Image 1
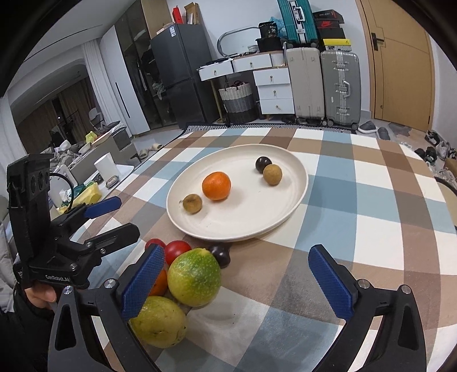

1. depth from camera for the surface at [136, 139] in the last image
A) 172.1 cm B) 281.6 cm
B) 281.6 cm
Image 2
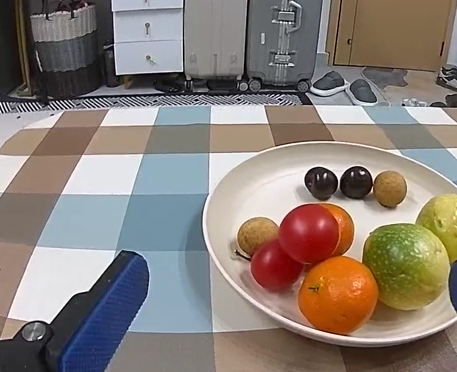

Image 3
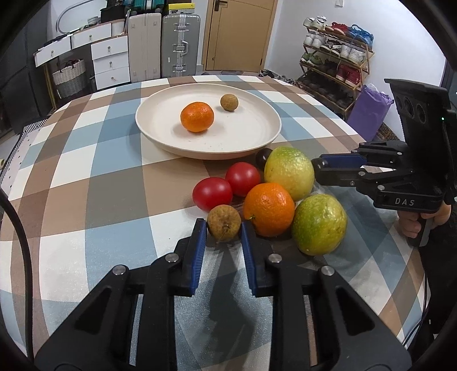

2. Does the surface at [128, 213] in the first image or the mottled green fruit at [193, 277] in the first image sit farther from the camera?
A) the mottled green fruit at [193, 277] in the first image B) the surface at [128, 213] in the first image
B) the surface at [128, 213] in the first image
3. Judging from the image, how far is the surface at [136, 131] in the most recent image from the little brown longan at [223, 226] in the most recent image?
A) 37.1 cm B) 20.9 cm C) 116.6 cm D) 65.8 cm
B) 20.9 cm
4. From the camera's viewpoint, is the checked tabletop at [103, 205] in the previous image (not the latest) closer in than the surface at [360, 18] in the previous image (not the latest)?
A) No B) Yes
B) Yes
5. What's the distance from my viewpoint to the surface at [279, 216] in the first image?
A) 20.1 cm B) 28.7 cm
A) 20.1 cm
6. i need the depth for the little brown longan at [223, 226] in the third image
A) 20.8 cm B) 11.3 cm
B) 11.3 cm
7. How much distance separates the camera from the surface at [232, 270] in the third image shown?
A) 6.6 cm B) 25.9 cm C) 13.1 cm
C) 13.1 cm
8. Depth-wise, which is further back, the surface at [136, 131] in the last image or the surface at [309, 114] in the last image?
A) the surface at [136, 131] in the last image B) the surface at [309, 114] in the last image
B) the surface at [309, 114] in the last image
